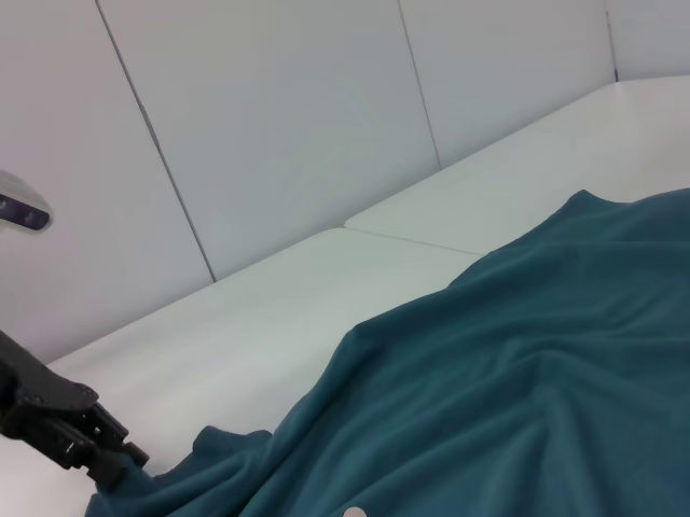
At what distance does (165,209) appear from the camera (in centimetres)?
79.1

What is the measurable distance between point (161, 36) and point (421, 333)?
1.576 ft

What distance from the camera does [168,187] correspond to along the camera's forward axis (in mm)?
789

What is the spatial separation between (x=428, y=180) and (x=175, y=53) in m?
0.389

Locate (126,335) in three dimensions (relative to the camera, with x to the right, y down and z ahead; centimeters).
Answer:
(-25.6, 8.4, 75.1)

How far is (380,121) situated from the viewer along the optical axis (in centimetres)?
92.4

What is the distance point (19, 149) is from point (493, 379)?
1.843 feet

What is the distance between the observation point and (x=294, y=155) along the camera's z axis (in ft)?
2.839

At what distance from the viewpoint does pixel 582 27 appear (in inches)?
42.17

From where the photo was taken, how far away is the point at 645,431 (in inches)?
13.47

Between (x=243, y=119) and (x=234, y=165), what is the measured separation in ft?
0.192

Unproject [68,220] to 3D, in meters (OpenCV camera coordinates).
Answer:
(-0.317, -0.047, 0.739)

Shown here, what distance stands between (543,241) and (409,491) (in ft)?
1.007

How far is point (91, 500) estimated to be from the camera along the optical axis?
0.422 meters

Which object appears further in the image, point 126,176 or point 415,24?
point 415,24

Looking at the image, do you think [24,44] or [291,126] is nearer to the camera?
[24,44]

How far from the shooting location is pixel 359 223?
0.870 metres

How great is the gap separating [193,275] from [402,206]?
28.7 cm

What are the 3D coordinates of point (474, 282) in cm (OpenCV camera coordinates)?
(10.1, 1.7, 53.1)

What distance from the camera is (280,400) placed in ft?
1.630

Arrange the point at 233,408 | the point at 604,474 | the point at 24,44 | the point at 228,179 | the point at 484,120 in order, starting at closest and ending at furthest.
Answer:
the point at 604,474, the point at 233,408, the point at 24,44, the point at 228,179, the point at 484,120

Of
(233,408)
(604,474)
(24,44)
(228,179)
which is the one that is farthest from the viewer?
(228,179)

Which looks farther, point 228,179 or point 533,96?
point 533,96
